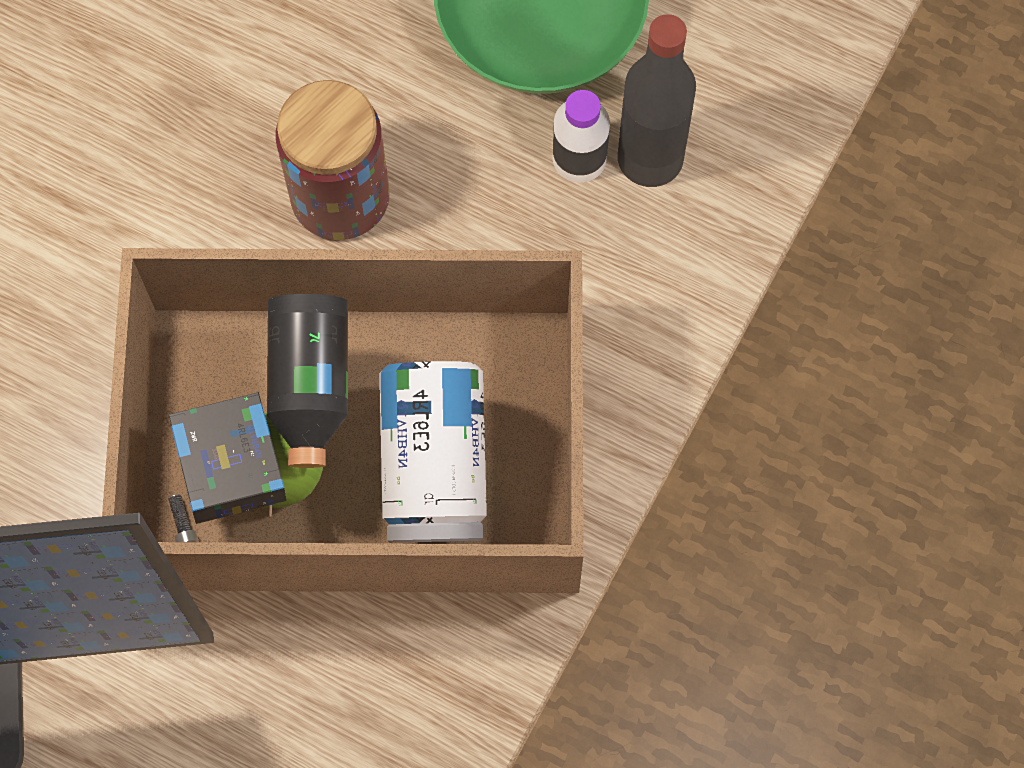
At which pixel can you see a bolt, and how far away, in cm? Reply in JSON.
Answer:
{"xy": [181, 520], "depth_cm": 176.2}

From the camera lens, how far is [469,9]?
1.929 meters

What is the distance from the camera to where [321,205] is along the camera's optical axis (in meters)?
1.792

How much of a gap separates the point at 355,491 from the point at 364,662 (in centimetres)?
14.7

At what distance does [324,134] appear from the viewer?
5.701 feet

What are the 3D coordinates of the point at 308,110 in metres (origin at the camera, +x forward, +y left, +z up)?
(1.745, 0.169, 0.227)

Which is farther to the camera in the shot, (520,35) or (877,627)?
(877,627)

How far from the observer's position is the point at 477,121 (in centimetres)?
190.5

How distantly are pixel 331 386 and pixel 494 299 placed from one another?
19.6cm

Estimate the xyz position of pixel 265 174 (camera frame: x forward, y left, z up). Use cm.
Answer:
(188.8, 22.2, 18.8)

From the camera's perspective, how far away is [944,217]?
8.697ft

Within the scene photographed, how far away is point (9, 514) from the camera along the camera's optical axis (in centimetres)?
178.2

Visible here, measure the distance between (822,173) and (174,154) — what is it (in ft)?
1.916

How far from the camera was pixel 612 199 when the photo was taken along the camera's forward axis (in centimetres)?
187.9

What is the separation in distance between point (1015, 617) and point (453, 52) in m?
1.030

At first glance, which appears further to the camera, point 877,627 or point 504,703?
point 877,627

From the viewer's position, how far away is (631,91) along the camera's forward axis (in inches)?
68.96

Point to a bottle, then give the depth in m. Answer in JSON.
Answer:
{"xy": [307, 372], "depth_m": 1.677}

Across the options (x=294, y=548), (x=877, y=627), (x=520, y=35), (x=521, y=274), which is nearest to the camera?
(x=294, y=548)
